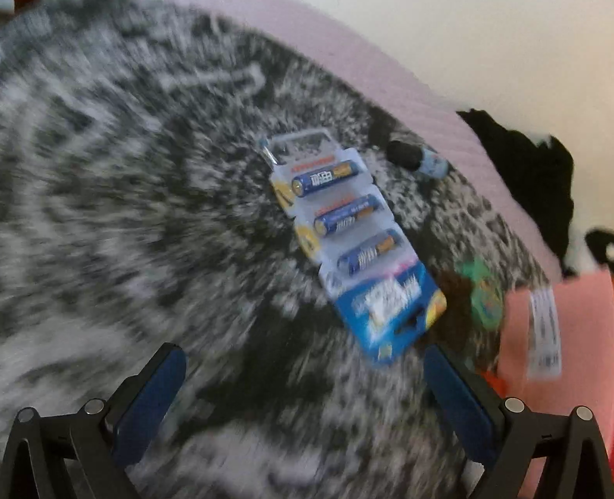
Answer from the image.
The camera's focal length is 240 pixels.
What's the depth to point (241, 312)? Tell me briefly.
4.8 inches from the camera.
What's the depth to point (237, 170)? Tell me briefly.
5.8 inches from the camera.
What's the depth to point (234, 388)? Tell me briefly.
4.2 inches from the camera.
What's the depth to point (420, 459)? Tell me briefly.
5.5 inches from the camera.
What's the depth to point (418, 329)? Tell me briefly.
6.4 inches from the camera.
What's the depth to point (302, 245)? Tell me briefly.
5.9 inches from the camera.
